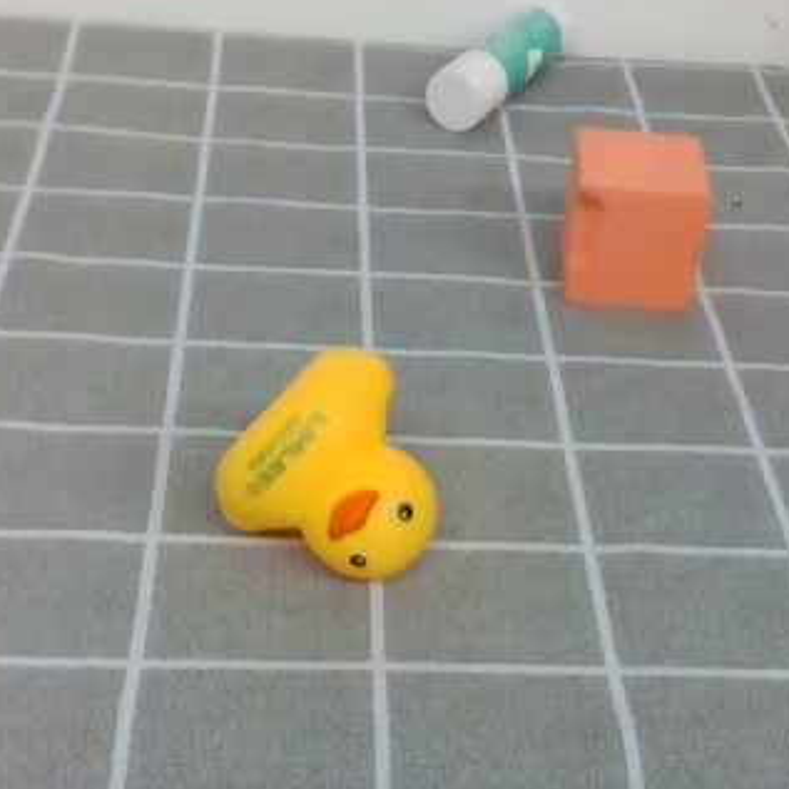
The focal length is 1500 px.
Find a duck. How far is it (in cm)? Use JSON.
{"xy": [317, 471], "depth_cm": 31.0}
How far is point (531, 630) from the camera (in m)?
0.32
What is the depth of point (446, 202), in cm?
47.1
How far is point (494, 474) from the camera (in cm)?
36.5
